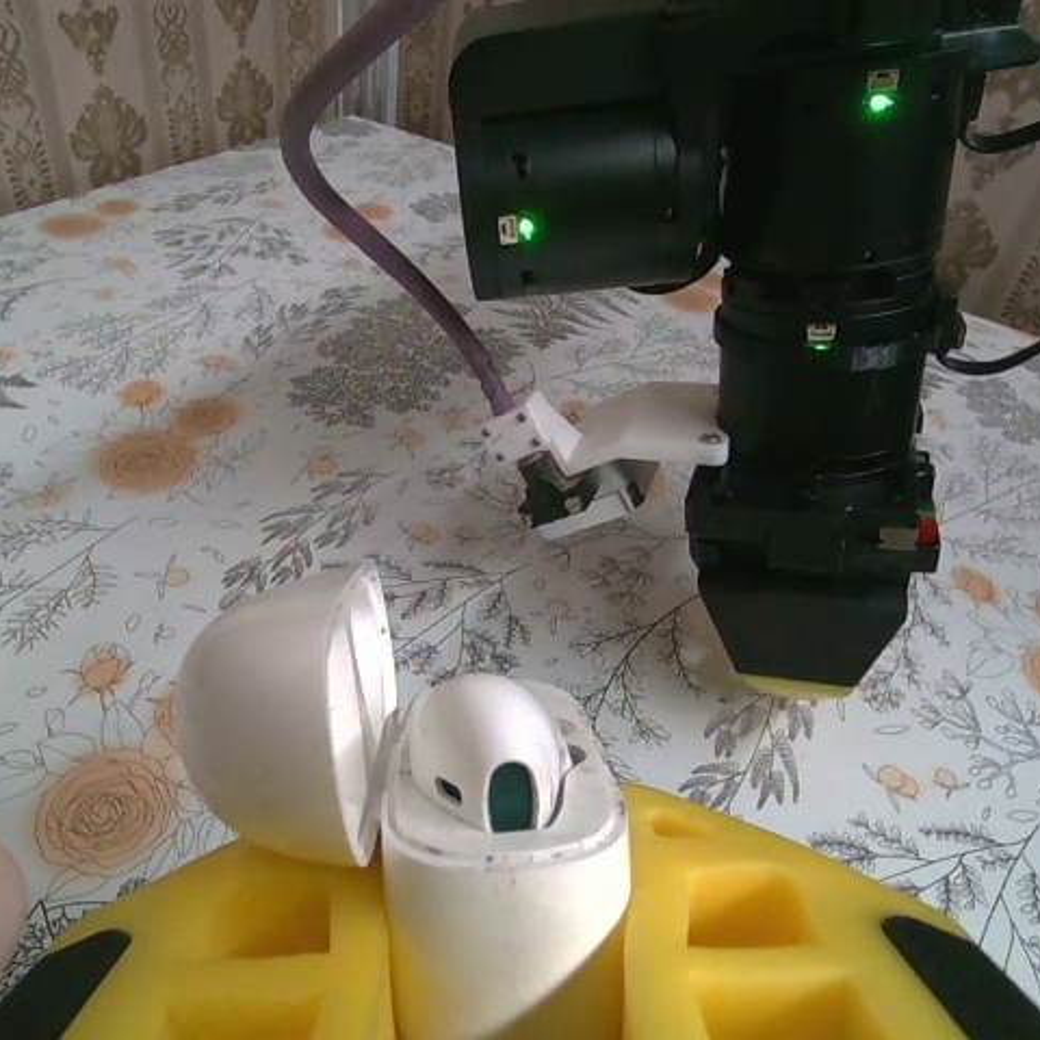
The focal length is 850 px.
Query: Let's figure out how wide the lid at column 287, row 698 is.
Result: Around 1.9 centimetres
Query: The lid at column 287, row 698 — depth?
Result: Around 6.1 centimetres
